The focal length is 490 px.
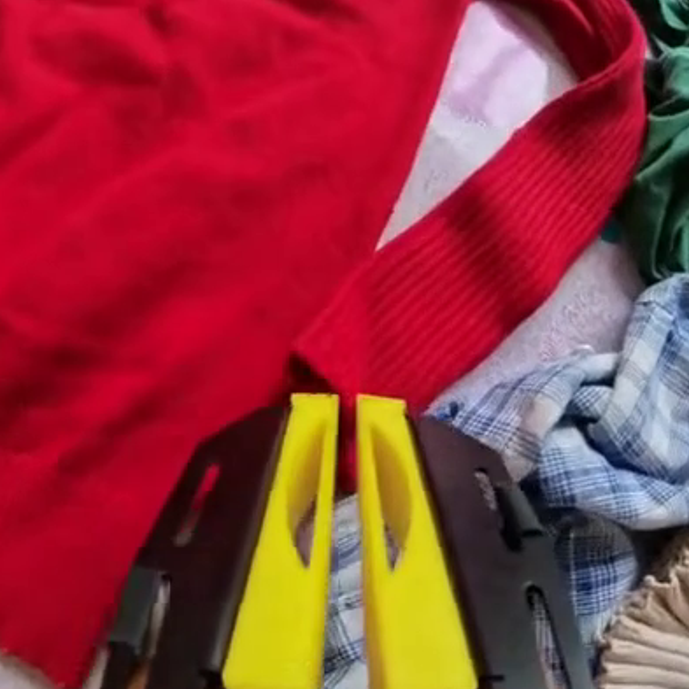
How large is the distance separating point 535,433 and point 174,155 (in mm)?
164

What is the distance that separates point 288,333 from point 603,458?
0.413ft

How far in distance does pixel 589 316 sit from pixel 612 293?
0.078 feet

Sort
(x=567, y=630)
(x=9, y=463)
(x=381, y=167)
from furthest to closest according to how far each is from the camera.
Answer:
(x=381, y=167) → (x=9, y=463) → (x=567, y=630)

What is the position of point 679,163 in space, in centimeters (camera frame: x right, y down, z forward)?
(17.8, -10.0, 21.9)

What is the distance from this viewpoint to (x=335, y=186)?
0.625 feet

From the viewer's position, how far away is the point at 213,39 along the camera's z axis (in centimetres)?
18.5

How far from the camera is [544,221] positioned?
0.676 feet

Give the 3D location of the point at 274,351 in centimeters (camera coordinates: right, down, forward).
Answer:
(-2.5, 0.2, 17.0)

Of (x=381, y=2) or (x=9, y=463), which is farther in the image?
(x=381, y=2)

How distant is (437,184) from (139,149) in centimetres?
12.5

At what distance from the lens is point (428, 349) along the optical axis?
185mm

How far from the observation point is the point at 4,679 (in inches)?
4.65

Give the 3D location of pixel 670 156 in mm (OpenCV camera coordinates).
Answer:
(170, -102, 216)

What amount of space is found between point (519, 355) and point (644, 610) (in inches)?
4.65

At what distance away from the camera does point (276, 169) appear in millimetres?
182

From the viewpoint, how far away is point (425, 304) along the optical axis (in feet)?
0.614

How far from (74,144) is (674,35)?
0.430 meters

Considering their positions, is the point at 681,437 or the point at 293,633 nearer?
the point at 293,633

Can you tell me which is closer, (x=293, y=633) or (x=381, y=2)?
(x=293, y=633)

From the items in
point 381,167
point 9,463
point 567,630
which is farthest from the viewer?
point 381,167

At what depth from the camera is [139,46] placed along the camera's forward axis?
6.82 inches

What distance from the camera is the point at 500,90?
23.8cm
